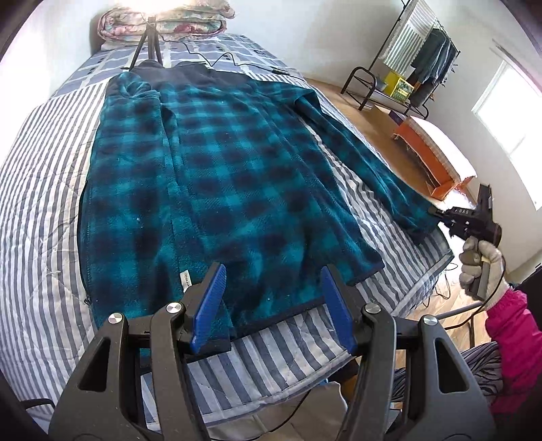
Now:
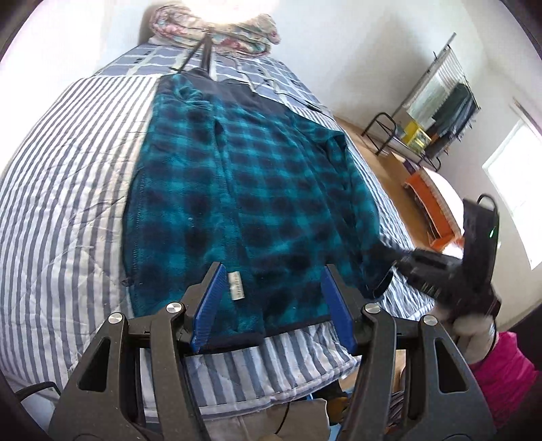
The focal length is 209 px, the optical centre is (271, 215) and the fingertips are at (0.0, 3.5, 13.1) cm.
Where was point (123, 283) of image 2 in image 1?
[86, 302]
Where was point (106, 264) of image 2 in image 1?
[73, 285]
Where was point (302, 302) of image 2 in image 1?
[280, 290]
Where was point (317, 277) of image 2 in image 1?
[294, 257]
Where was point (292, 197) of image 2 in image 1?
[256, 169]
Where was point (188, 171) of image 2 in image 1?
[135, 168]
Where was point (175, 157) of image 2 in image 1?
[121, 157]
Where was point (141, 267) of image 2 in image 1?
[94, 283]
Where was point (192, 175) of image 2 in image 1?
[139, 171]
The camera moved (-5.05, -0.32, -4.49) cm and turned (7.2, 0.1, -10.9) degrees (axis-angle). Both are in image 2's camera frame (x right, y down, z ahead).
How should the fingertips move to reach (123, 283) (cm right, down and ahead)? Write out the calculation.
Match in image 1: (86, 302)
Lens distortion: too large to triangulate
Depth by eye ≈ 18.7 cm
Right of the camera ≈ -17.1 cm
Down from the camera ≈ 7.8 cm
Offset = (right, down, depth) − fingertips = (-17.1, 7.8, 18.7) − (0.0, 3.5, 13.1) = (-17.1, 4.3, 5.6) cm
Between the fingers? no
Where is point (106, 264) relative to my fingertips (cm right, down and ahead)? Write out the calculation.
Match in image 1: (73, 285)
Lens distortion: too large to triangulate
Depth by eye ≈ 18.7 cm
Right of the camera ≈ -19.7 cm
Down from the camera ≈ 5.8 cm
Offset = (right, down, depth) − fingertips = (-19.7, 5.8, 18.7) − (0.0, 3.5, 13.1) = (-19.7, 2.3, 5.6) cm
Between the fingers? no
